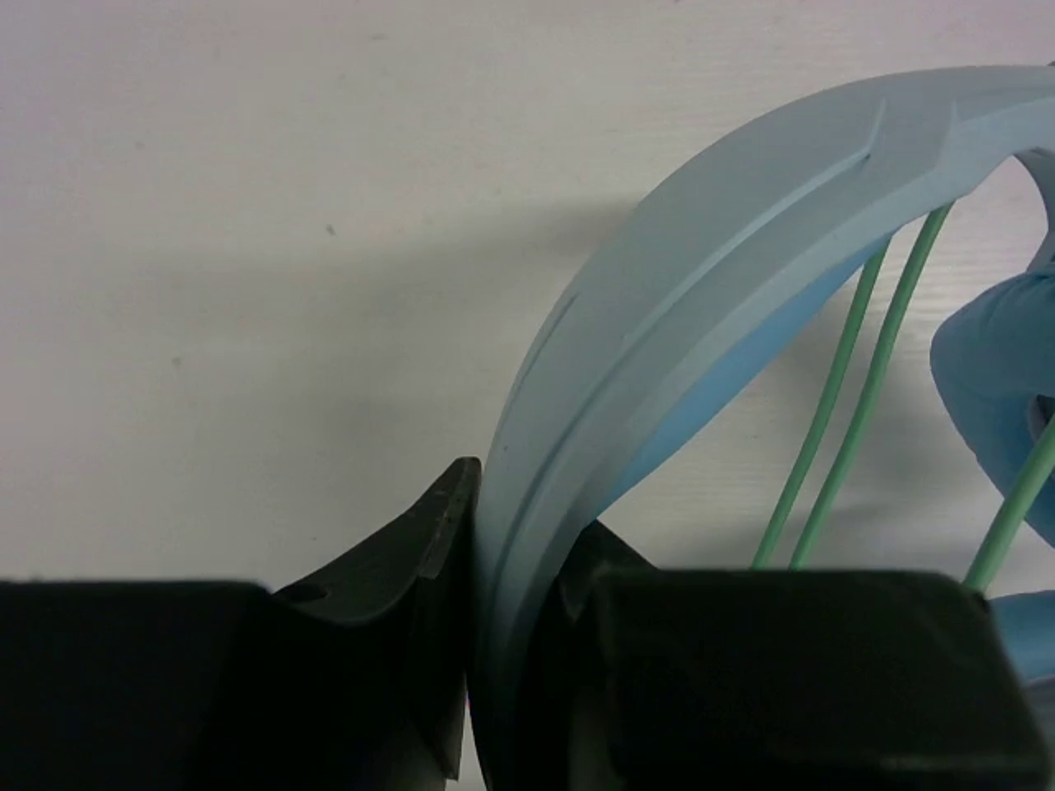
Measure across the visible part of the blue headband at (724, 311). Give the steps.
Physical size ≈ 9.2 cm
Endpoints: (476, 581), (947, 69)
Apparent size = √((947 − 476)² + (581 − 69)²) = 696 px
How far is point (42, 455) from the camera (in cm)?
28.5
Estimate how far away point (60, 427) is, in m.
0.283
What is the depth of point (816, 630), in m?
0.032
